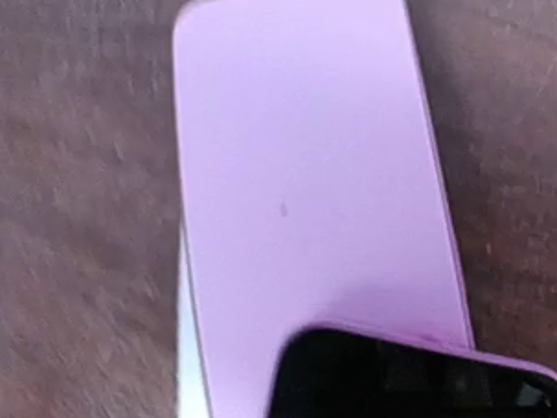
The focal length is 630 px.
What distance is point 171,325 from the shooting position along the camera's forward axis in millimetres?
182

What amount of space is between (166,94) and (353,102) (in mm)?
66

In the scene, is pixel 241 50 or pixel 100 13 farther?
pixel 100 13

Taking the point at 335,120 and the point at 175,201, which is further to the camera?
the point at 175,201

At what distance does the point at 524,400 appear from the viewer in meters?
0.12

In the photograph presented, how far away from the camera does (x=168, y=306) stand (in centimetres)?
18.3

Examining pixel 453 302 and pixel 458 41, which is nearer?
pixel 453 302

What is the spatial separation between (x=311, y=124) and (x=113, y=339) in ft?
0.29

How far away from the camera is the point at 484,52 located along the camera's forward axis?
0.570ft

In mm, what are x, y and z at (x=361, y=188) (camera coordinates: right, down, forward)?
(21, -5, 159)

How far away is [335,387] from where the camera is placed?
0.14 metres

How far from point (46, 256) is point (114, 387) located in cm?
4.8

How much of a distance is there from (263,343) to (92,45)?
4.75 inches

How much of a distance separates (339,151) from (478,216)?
0.04 meters

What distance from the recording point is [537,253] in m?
0.16

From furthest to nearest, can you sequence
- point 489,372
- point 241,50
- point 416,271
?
point 241,50
point 416,271
point 489,372

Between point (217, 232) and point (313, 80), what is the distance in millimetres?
49

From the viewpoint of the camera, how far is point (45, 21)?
0.713ft

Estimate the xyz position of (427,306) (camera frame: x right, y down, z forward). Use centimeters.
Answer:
(3.6, 2.4, 14.9)

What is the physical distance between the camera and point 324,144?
16.4 centimetres

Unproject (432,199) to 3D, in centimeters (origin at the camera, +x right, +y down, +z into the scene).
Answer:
(3.9, -0.2, 15.4)

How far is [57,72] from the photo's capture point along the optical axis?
21.1 cm

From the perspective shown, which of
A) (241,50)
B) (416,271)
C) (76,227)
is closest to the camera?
(416,271)
